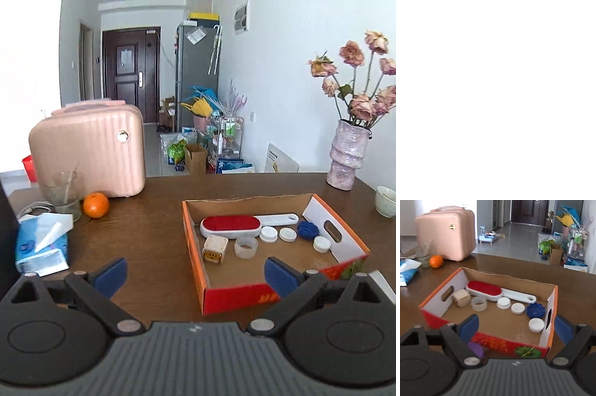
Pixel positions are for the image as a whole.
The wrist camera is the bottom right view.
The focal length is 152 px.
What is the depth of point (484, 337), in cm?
29.9
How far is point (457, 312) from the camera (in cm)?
42.4
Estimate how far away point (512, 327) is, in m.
0.40
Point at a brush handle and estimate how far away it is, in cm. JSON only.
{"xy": [518, 296], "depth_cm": 47.4}
